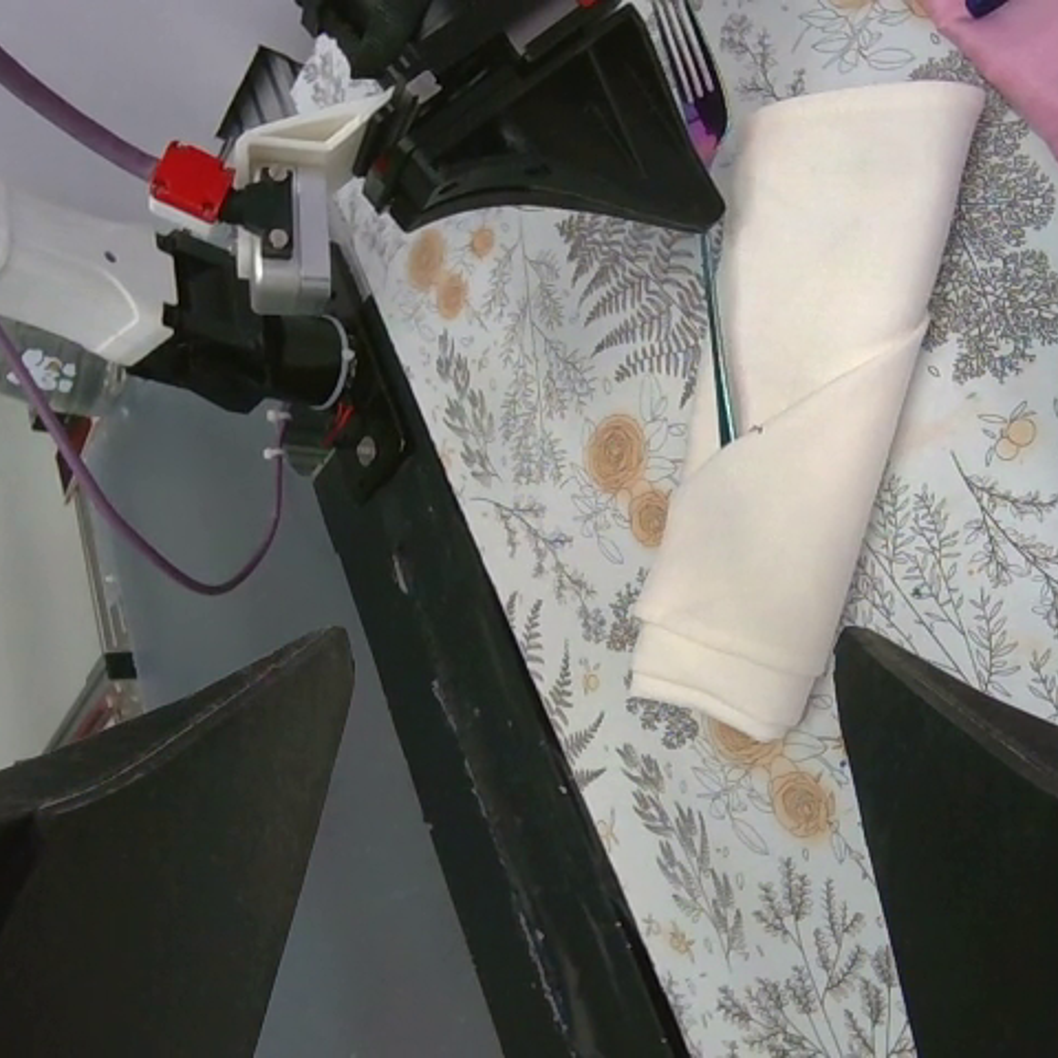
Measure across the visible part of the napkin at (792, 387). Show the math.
True span ≈ 24.4 cm
Edge pixels: (710, 712), (869, 89)
Apparent span = √((869 - 710)² + (712 - 89)²) = 643 px
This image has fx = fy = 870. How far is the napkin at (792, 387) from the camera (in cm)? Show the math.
Depth = focal length · true span / apparent span = 870 · 24.4 / 643 = 33.0 cm
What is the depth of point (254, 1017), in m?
0.108
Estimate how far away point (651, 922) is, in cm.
41.0
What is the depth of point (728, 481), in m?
0.349
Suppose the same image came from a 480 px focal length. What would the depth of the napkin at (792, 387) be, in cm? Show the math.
Depth = focal length · true span / apparent span = 480 · 24.4 / 643 = 18.2 cm
